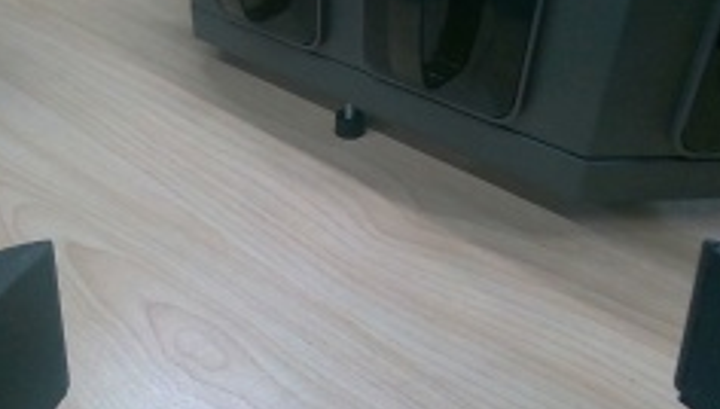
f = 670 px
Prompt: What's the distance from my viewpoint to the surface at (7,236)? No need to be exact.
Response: About 9 in.

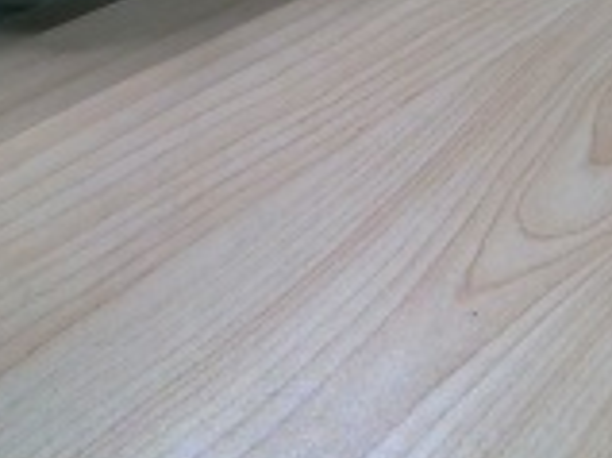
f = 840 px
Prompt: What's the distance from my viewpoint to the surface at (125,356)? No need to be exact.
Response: About 7 in.

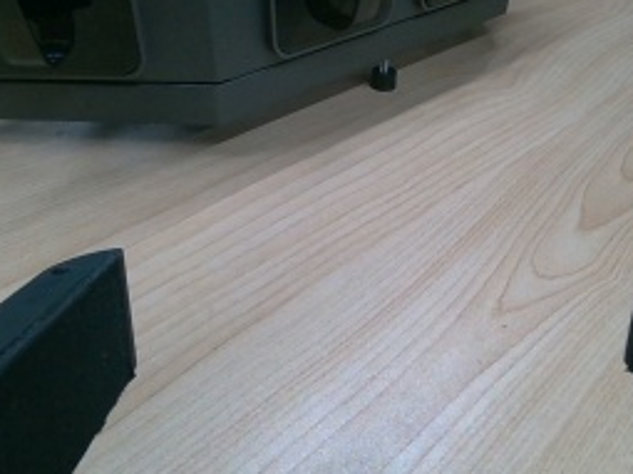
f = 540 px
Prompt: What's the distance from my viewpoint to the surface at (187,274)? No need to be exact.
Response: About 8 in.

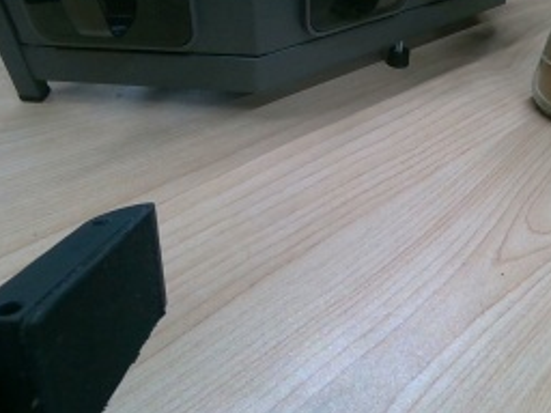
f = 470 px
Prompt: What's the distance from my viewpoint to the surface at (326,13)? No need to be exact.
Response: About 10 in.

